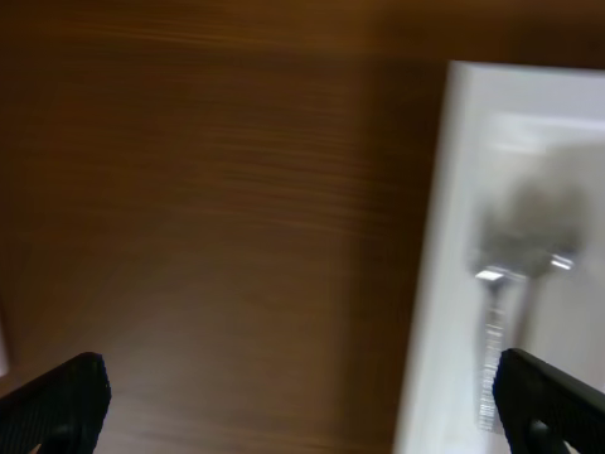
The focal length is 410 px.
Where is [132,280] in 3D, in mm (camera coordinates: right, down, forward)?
(-111, 35, 269)

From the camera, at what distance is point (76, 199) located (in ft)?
0.868

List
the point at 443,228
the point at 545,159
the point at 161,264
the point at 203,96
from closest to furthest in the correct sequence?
the point at 443,228 → the point at 545,159 → the point at 203,96 → the point at 161,264

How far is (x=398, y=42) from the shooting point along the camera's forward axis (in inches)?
8.63

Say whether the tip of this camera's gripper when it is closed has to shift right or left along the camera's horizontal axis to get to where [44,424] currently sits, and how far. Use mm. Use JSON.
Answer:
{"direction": "left", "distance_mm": 46}

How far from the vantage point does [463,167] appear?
18.3cm

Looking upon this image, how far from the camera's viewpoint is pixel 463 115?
0.177 m

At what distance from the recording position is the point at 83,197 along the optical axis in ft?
0.864

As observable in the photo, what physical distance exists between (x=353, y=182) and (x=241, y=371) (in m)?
0.144

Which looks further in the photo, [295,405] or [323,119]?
[295,405]

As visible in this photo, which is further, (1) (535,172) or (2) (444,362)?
(2) (444,362)

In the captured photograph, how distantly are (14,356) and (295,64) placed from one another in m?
0.284

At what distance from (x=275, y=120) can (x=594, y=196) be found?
17.7 cm

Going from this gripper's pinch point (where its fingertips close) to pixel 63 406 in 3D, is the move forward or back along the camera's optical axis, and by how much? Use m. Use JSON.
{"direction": "back", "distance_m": 0.017}

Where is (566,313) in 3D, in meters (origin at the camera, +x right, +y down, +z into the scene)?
(0.151, 0.049, 0.230)

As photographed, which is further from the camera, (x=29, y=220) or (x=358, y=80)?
(x=29, y=220)

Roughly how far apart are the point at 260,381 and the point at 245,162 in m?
0.143

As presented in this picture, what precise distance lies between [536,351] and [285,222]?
0.166m

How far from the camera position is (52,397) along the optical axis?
75 millimetres

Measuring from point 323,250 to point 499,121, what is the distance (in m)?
0.118

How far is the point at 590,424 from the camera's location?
65mm

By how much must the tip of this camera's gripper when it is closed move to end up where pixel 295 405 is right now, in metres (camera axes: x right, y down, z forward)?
(-0.004, 0.084, 0.175)

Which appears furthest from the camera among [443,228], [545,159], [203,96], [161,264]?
[161,264]

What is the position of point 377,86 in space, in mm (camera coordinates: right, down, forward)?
(41, -77, 225)

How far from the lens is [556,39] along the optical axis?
208 mm

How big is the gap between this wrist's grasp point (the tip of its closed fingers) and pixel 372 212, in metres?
0.155

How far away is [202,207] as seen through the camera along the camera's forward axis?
0.253 meters
